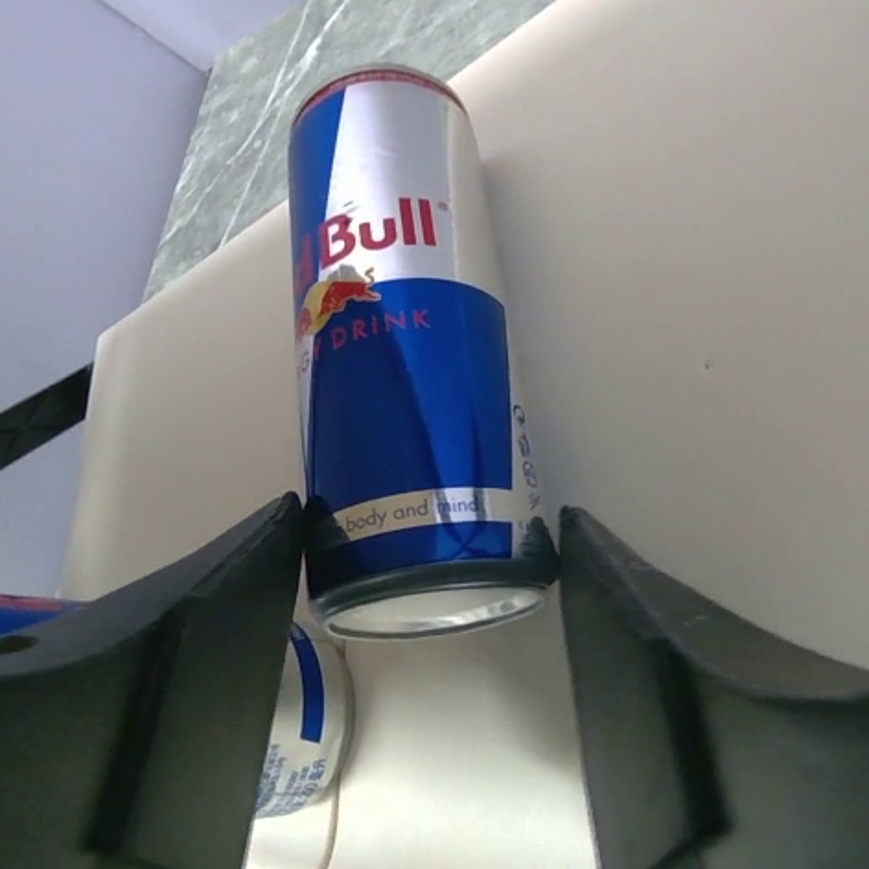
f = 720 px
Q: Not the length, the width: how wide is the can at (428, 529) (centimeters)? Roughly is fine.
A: I'd say 5 centimeters.
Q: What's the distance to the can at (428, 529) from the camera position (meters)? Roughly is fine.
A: It's 0.13 meters away.
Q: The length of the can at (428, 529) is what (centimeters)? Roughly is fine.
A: Around 14 centimeters long.
